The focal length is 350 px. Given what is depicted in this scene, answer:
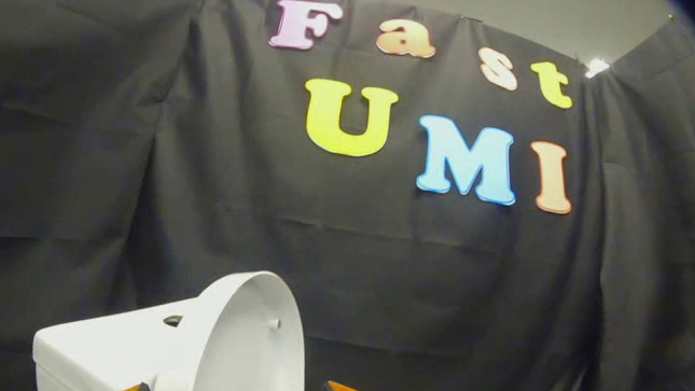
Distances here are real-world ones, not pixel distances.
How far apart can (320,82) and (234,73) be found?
0.283 m

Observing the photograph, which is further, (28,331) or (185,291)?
(185,291)

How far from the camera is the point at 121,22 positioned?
79.3 centimetres

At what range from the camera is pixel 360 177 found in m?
1.037

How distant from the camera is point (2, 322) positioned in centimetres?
48.5

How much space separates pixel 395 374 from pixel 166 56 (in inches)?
53.97

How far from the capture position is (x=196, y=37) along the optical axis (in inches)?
42.12

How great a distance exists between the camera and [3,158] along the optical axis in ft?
1.697

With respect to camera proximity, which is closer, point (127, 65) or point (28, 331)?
point (28, 331)

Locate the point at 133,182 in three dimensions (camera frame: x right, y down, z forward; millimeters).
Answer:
(-614, -61, 893)

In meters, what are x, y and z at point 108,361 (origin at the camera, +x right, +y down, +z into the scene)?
(-0.183, 0.150, 0.202)

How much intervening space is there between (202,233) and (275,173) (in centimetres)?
28.8

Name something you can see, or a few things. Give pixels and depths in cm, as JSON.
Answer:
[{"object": "toilet", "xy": [108, 357], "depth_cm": 20.9}]

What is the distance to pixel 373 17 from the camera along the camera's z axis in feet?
4.064

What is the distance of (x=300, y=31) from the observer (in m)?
1.178

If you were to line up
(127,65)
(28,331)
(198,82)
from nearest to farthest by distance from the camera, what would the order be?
1. (28,331)
2. (127,65)
3. (198,82)

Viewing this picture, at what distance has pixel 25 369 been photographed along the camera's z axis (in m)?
0.508

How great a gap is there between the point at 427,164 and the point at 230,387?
35.99 inches
